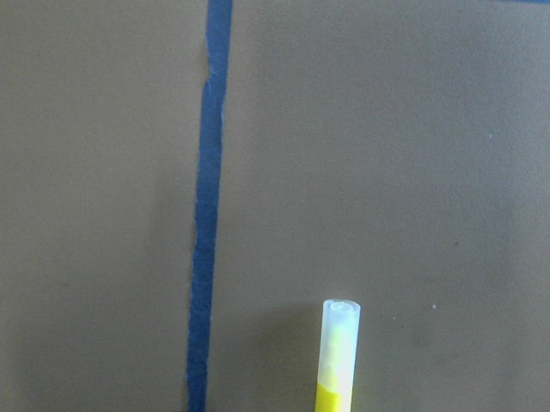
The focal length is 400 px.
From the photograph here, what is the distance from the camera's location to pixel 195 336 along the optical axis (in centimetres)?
18.1

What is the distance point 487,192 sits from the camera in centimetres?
16.9

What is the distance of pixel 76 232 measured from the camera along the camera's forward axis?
0.177 metres

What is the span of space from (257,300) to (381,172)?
7.8 cm

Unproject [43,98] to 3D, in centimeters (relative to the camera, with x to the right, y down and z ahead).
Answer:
(-10.0, -4.6, 17.0)

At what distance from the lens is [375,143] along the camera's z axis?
0.550 ft

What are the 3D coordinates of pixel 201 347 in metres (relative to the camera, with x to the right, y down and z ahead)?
(-0.034, 0.065, 0.182)

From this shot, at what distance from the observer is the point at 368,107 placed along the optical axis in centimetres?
16.6

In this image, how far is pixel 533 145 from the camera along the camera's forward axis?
0.543 ft

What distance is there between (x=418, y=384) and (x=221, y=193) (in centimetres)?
12.5

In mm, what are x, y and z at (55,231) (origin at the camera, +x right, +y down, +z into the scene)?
(-99, 12, 177)

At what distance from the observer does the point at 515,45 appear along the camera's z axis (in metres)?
0.161

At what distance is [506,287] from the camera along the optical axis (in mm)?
174

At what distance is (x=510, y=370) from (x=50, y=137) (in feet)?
0.751

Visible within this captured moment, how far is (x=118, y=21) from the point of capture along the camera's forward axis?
16.5 cm

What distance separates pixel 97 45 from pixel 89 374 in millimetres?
148

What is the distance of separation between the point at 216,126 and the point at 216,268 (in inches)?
2.45

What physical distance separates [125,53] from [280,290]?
12.1 cm
